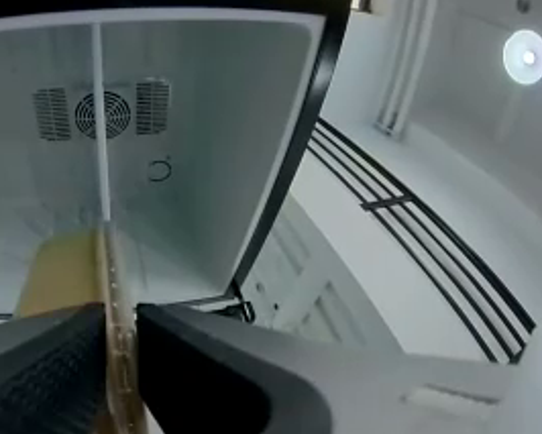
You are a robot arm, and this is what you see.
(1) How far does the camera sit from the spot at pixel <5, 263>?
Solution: Estimated at 0.34 meters.
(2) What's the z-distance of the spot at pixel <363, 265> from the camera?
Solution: 1.97 meters, roughly.
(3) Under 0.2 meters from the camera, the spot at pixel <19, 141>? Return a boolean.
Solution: false
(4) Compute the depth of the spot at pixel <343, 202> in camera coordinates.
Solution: It's about 2.41 meters away.
